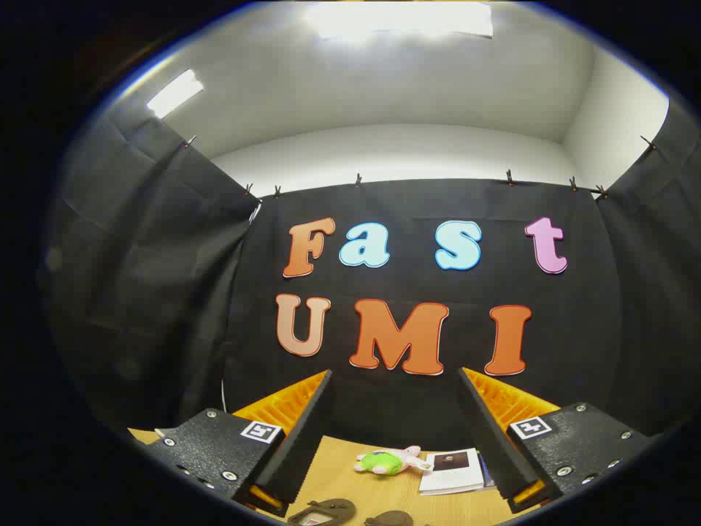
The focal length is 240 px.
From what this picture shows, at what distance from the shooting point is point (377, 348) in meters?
0.82

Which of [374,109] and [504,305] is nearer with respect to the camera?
[504,305]

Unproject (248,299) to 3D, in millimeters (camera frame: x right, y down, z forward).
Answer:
(-529, 206, 1139)

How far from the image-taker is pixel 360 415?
727 millimetres

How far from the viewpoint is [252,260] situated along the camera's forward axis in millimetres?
1244

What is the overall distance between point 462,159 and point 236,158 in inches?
119.34

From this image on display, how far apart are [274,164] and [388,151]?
4.402 ft

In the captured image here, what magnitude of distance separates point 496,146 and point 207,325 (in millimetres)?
2886

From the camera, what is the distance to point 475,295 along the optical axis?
0.77m

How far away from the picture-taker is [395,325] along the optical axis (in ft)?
2.73

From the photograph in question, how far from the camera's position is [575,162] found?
4.767 ft

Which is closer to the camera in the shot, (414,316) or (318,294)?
(414,316)

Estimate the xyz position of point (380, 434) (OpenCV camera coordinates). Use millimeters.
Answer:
(73, 724, 664)

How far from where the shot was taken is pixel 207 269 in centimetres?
106.0

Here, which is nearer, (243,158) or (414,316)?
(414,316)

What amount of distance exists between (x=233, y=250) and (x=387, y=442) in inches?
51.02

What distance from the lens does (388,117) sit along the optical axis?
2.22m

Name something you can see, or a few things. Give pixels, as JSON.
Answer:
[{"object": "wooden table", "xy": [353, 478]}]
